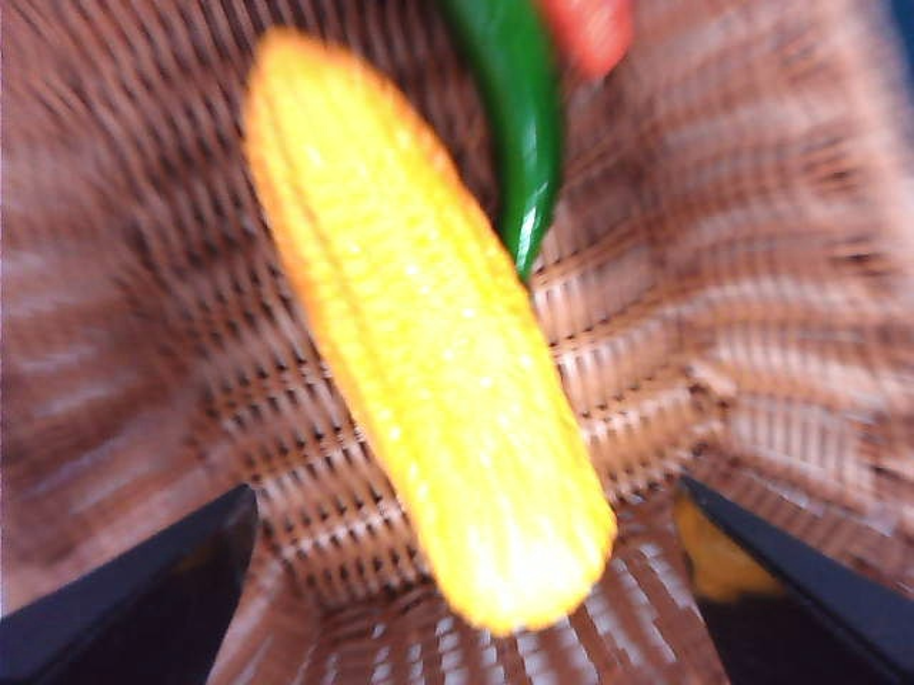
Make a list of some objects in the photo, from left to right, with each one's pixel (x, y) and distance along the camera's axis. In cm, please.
- yellow corn cob: [427, 330], 12.6 cm
- green chili pepper: [506, 43], 13.9 cm
- brown wicker basket: [723, 287], 16.3 cm

